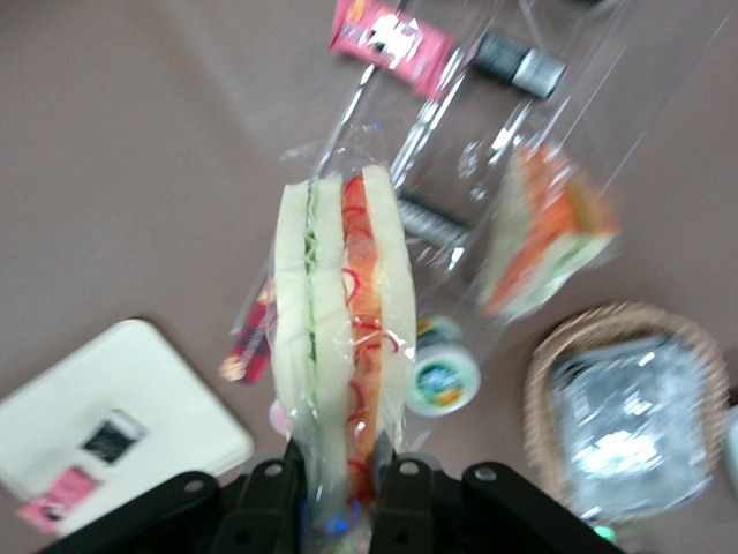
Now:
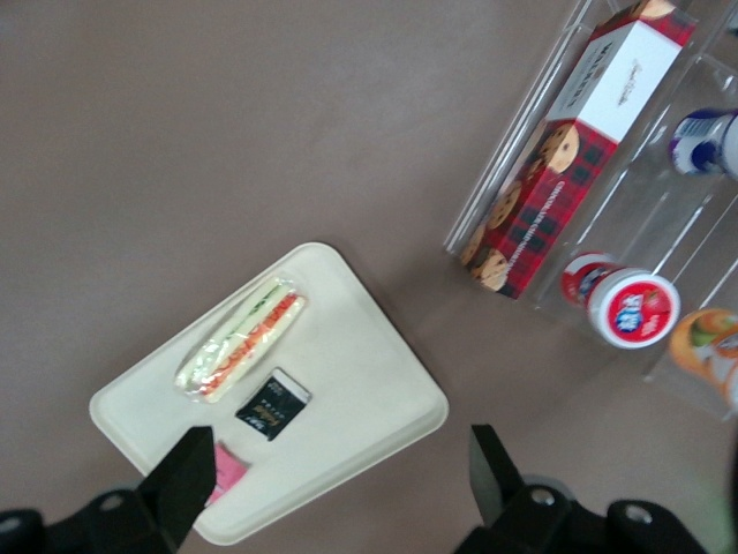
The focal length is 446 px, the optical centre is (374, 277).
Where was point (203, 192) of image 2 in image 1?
[46, 276]
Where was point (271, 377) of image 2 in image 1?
[107, 420]
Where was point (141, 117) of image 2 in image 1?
out of view
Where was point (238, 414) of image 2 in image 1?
[82, 447]
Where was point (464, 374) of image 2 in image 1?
[263, 420]
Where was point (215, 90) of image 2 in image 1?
[47, 200]
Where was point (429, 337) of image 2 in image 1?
[233, 392]
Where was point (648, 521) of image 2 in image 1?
on the gripper
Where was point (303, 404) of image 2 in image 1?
[133, 441]
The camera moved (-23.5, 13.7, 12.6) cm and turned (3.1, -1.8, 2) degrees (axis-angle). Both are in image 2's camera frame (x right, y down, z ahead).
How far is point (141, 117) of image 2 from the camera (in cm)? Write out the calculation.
Match in image 1: out of view, so can't triangulate
Estimated depth ≈ 45.7 cm
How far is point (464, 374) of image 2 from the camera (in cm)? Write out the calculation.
Match in image 1: (263, 420)
Lens distortion: small
With the camera's turn undone = (263, 420) rotated by (-3.1, 1.8, -2) degrees = (281, 450)
Disparity in x = 281 − 464 = -183 px
Pixels from centre = 281 − 374 = -93 px
Depth = (focal length × move right − pixels from centre × move ahead) / disparity = (446 × (-23.5) − (-93) × 12.6) / (-183) = (-10481 − (-1171.8)) / (-183) = -9309.2 / (-183) = 50.9 cm
